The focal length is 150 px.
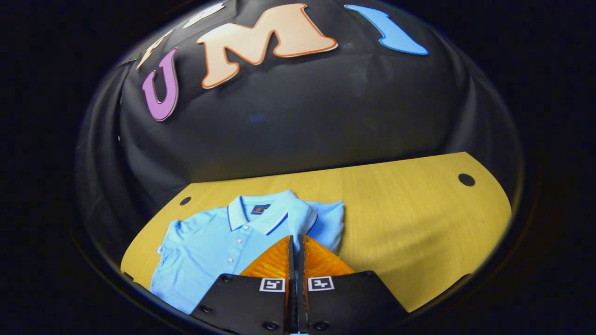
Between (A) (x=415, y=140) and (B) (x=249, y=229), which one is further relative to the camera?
(A) (x=415, y=140)

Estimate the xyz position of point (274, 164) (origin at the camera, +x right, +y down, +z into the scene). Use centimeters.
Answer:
(-6.8, -2.4, 41.8)

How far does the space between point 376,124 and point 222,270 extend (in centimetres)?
46.1

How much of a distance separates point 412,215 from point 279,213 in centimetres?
25.0

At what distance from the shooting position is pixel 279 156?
39.9cm

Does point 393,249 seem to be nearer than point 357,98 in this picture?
Yes

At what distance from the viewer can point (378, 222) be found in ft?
0.66

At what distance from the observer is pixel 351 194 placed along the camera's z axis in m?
0.28

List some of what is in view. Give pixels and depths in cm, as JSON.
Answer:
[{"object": "collar", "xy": [253, 217], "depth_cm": 29.2}]

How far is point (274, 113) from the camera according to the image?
0.33m

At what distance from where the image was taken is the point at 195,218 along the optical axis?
31.1 centimetres

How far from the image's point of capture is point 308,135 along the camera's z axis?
0.35m

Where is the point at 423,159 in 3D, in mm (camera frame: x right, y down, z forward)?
(354, -38, 312)

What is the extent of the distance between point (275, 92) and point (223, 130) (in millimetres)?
187

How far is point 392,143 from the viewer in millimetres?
325

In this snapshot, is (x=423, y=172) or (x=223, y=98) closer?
(x=423, y=172)

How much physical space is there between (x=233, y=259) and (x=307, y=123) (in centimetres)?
35.2

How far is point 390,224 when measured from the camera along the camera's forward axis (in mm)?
187
